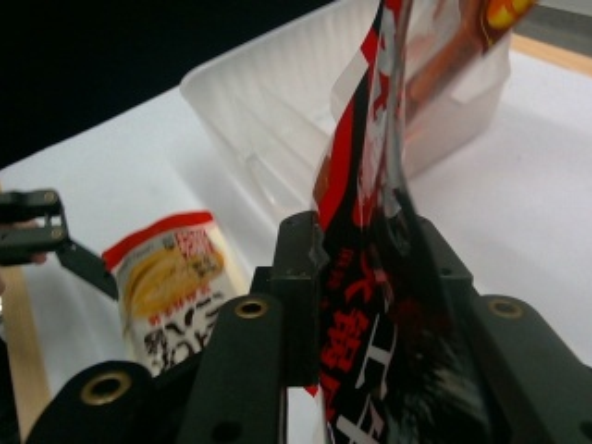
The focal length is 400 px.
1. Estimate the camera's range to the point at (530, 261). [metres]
Depth: 0.254 m.
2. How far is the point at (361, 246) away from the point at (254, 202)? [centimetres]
I'd say 26.1 cm.
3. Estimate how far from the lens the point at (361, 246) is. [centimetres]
It's roughly 8.6 cm from the lens.
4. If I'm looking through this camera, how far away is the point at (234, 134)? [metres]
Its depth is about 0.354 m.
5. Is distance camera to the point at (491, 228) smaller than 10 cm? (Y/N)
N
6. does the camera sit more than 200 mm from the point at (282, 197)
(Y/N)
Y
